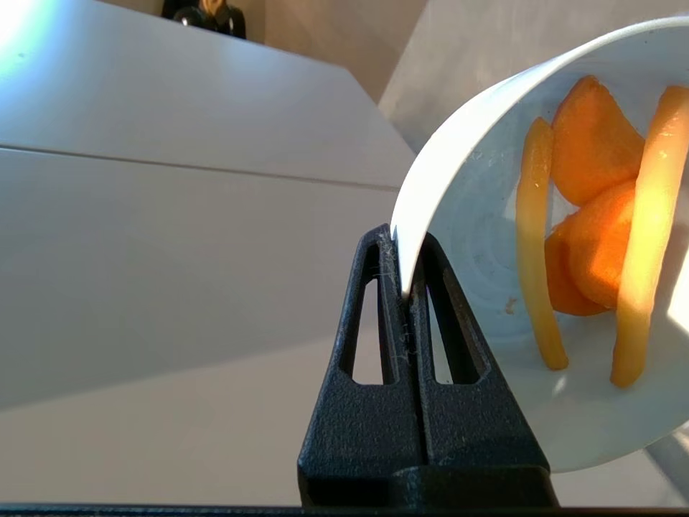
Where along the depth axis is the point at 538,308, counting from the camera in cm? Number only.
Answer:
17.0
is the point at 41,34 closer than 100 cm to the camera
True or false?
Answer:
True
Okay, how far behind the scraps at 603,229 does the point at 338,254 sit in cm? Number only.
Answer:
29.2
